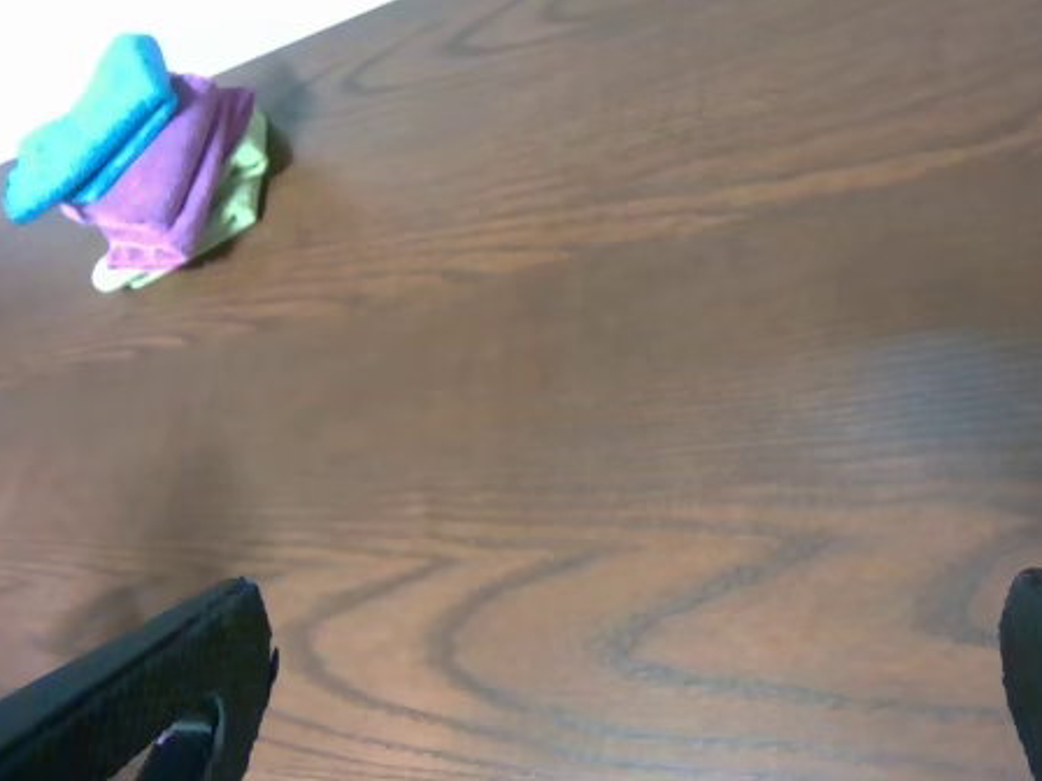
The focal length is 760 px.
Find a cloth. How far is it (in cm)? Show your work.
Position in the image: (101, 126)
Endpoints: (15, 220), (163, 56)
Size in pixels = √((163 − 15)² + (220 − 56)²) = 221 px
True size ≈ 16.8 cm
Depth = focal length × true size / size in pixels = 760 × 16.8 / 221 = 57.8 cm
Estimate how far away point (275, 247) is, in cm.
59.3
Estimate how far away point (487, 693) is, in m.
0.350
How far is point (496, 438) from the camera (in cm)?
41.6
